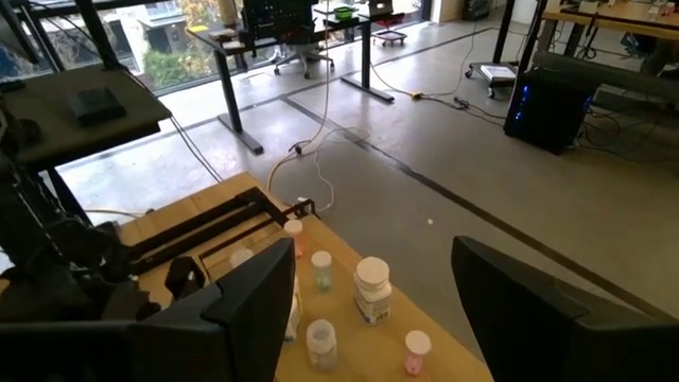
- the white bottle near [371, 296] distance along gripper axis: 0.25 m
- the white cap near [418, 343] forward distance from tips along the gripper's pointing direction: 0.19 m
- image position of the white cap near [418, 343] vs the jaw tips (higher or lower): Lower
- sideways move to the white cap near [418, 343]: 0.07 m to the right
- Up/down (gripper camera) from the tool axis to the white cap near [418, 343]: Down
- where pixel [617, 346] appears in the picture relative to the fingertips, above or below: Below
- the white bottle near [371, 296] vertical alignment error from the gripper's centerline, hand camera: 0.21 m down
